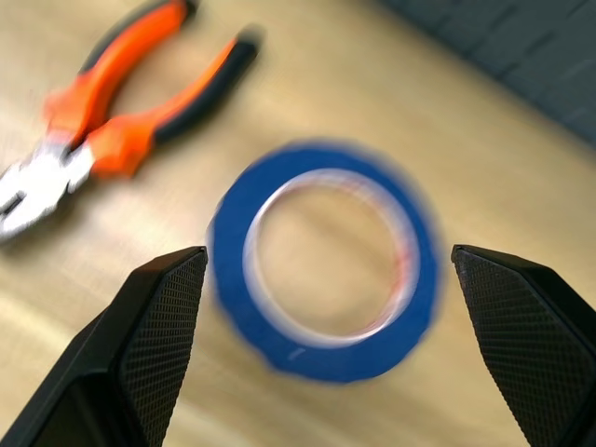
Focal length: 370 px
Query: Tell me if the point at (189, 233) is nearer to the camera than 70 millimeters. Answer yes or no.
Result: No.
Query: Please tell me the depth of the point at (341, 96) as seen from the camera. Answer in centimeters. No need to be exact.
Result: 20 centimeters.
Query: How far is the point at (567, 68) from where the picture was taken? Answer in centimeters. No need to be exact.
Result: 20 centimeters.
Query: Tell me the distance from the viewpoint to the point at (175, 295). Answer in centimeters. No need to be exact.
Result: 8 centimeters.
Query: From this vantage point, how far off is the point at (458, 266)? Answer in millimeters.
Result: 102 millimeters.
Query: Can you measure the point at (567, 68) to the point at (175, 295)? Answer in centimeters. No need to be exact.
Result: 23 centimeters.
